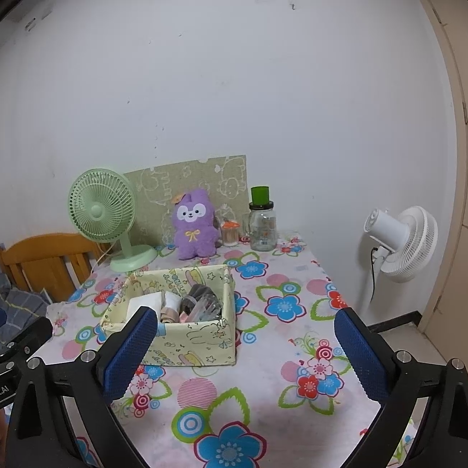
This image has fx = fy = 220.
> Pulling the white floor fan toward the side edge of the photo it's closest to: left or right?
Right
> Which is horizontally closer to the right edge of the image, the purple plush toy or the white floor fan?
The white floor fan
